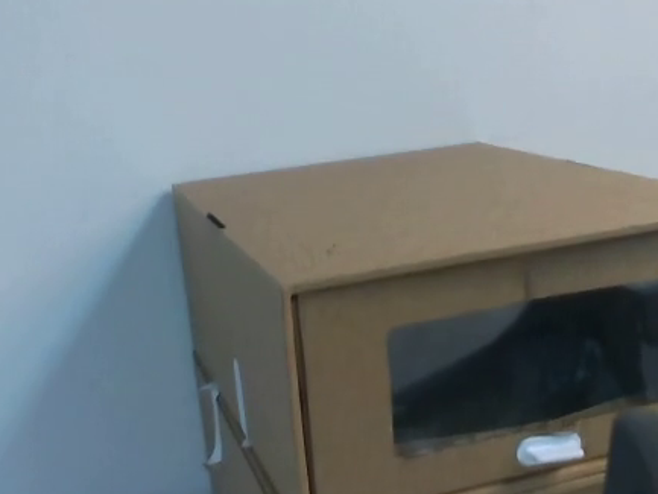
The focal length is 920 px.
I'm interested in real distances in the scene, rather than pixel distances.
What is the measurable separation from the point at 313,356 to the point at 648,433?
0.734 ft

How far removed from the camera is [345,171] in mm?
505

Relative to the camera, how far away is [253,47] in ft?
1.646

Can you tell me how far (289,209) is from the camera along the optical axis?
42.6 centimetres

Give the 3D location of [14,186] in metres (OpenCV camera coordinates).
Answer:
(-0.164, -0.032, 0.483)

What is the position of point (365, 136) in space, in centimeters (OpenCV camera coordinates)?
(2.1, -6.4, 53.1)

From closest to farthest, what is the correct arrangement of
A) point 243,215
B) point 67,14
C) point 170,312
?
point 243,215 → point 67,14 → point 170,312

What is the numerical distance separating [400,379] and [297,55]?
23.3 cm

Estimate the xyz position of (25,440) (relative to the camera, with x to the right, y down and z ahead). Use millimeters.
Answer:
(-170, 108, 513)

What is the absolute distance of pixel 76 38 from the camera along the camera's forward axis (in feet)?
1.559

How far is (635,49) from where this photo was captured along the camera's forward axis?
56.8 centimetres

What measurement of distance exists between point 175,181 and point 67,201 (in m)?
0.058

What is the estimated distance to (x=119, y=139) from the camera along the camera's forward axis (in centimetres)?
49.2

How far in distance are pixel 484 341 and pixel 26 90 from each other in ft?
0.895

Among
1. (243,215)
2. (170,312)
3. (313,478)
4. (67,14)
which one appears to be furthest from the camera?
(170,312)

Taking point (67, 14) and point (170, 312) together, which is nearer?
point (67, 14)

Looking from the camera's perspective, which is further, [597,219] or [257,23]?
[257,23]

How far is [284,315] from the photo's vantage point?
31.6cm

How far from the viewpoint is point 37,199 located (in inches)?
19.18

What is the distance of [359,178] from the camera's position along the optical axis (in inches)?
19.00

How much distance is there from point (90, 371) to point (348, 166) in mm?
185

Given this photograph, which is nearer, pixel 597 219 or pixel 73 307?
pixel 597 219

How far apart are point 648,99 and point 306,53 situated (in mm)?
221
